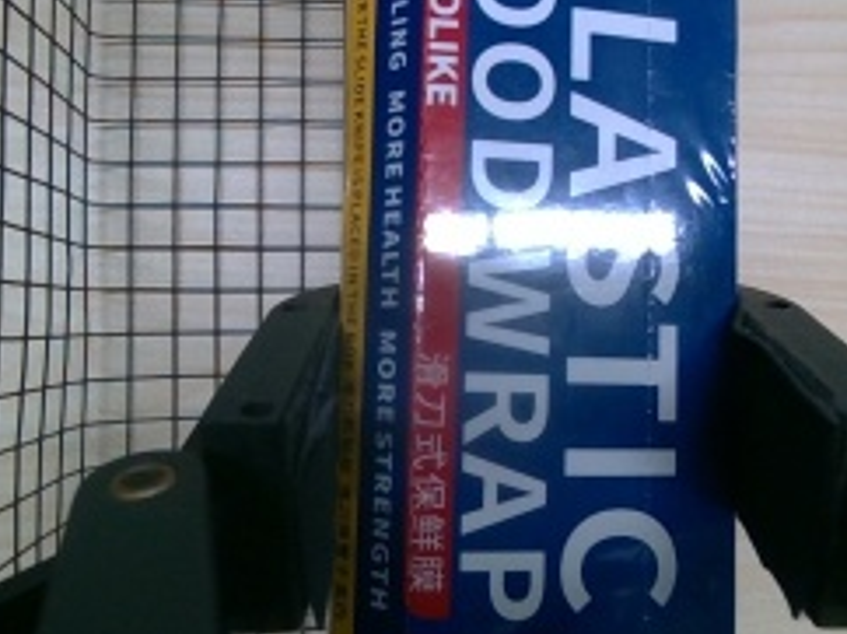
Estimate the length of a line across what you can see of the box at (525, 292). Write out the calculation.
Actual size ~ 4.8 cm
Edge pixels: (344, 292), (733, 292)
Apparent size = 733 - 344 = 389 px
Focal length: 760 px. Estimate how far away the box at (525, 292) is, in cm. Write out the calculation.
Distance from the camera = focal length * actual size / apparent size = 760 * 4.8 / 389 = 9.4 cm
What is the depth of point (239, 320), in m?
0.235
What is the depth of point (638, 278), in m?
0.092
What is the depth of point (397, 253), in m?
0.088
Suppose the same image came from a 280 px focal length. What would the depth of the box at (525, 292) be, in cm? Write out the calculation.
Distance from the camera = focal length * actual size / apparent size = 280 * 4.8 / 389 = 3.5 cm
